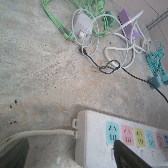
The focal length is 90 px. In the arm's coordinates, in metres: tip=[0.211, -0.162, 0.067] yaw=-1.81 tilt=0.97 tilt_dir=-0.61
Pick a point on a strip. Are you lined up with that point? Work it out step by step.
Strip: at (95, 130)
Spot straight below the gripper: (50, 140)
Offset right in the picture ≈ 0.063 m
Offset up in the picture ≈ 0.012 m
Picture right, in the arm's axes = (cos(yaw), sin(yaw)) = (cos(-1.81), sin(-1.81)) = (-0.237, -0.972)
Picture up, in the arm's axes = (-sin(yaw), cos(yaw)) = (0.972, -0.237)
Move = offset right · picture right + offset up · picture up = 0.063 · (-0.237, -0.972) + 0.012 · (0.972, -0.237) = (-0.003, -0.064) m
Target = tip + move = (0.211, -0.162) + (-0.003, -0.064) = (0.208, -0.226) m
Length of the move = √((-0.003)² + (-0.064)²) = 0.064 m
Lined up (within 0.02 m)? 0.064 ≥ 0.02, so no
